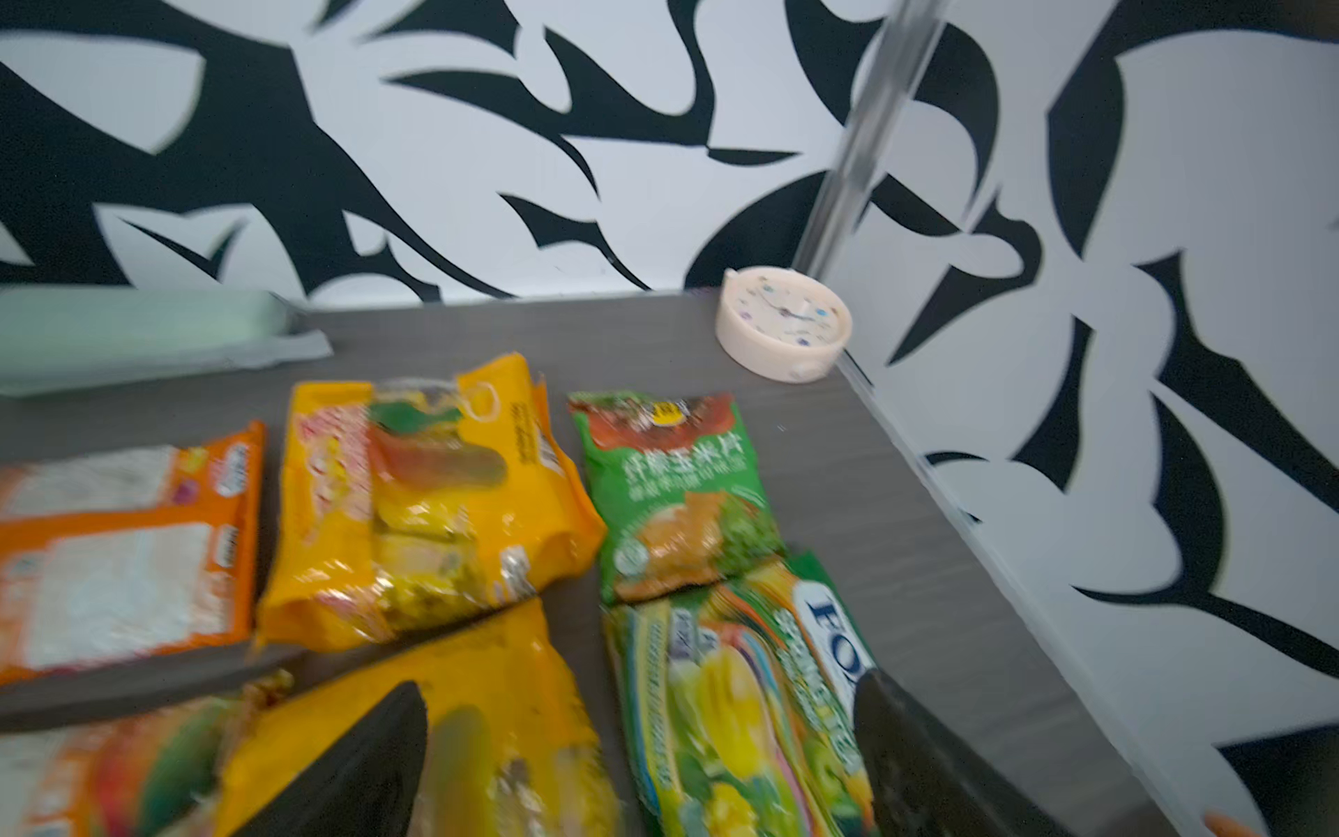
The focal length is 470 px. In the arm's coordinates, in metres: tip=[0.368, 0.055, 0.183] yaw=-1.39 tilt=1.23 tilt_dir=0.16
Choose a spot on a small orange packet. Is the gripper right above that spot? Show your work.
Small orange packet: at (127, 530)
Spot straight below the gripper: (613, 794)
Gap right in the picture ≈ -0.264 m
Gap up in the picture ≈ 0.106 m
Picture right, in the arm's axes = (cos(yaw), sin(yaw)) = (cos(-1.39), sin(-1.39)) = (0.180, -0.984)
Picture up, in the arm's axes = (-sin(yaw), cos(yaw)) = (0.984, 0.180)
Move = gap right · picture right + gap up · picture up = -0.264 · (0.180, -0.984) + 0.106 · (0.984, 0.180) = (0.057, 0.279) m
New position = tip + move = (0.368, 0.055) + (0.057, 0.279) = (0.425, 0.334) m
Length of the move = √(0.057² + 0.279²) = 0.285 m
Lined up (within 0.02 m)? 0.285 ≥ 0.02, so no
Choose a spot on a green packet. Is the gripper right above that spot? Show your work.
Green packet: at (741, 658)
Spot straight below the gripper: (613, 794)
Gap right in the picture ≈ 0.064 m
Gap up in the picture ≈ 0.055 m
Picture right, in the arm's axes = (cos(yaw), sin(yaw)) = (cos(-1.39), sin(-1.39)) = (0.180, -0.984)
Picture up, in the arm's axes = (-sin(yaw), cos(yaw)) = (0.984, 0.180)
Move = gap right · picture right + gap up · picture up = 0.064 · (0.180, -0.984) + 0.055 · (0.984, 0.180) = (0.066, -0.053) m
New position = tip + move = (0.368, 0.055) + (0.066, -0.053) = (0.434, 0.002) m
Length of the move = √(0.066² + (-0.053)²) = 0.085 m
Lined up (within 0.02 m)? 0.085 ≥ 0.02, so no
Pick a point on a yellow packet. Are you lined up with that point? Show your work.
Yellow packet: at (439, 515)
Spot straight below the gripper: (613, 794)
Gap right in the picture ≈ -0.096 m
Gap up in the picture ≈ 0.108 m
Picture right, in the arm's axes = (cos(yaw), sin(yaw)) = (cos(-1.39), sin(-1.39)) = (0.180, -0.984)
Picture up, in the arm's axes = (-sin(yaw), cos(yaw)) = (0.984, 0.180)
Move = gap right · picture right + gap up · picture up = -0.096 · (0.180, -0.984) + 0.108 · (0.984, 0.180) = (0.089, 0.114) m
New position = tip + move = (0.368, 0.055) + (0.089, 0.114) = (0.457, 0.169) m
Length of the move = √(0.089² + 0.114²) = 0.145 m
Lined up (within 0.02 m)? 0.145 ≥ 0.02, so no
